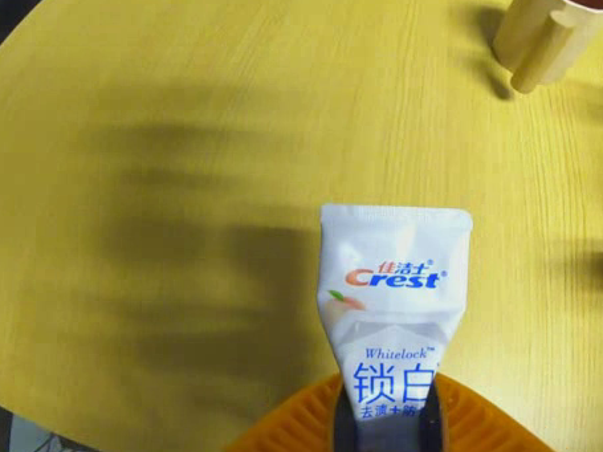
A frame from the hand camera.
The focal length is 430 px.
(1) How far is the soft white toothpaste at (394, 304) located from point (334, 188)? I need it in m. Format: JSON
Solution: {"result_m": 0.166}
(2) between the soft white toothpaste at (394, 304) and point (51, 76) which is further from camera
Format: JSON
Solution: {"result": "point (51, 76)"}
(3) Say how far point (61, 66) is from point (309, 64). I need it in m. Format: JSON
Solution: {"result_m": 0.241}
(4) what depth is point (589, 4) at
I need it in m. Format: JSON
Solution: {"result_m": 0.241}
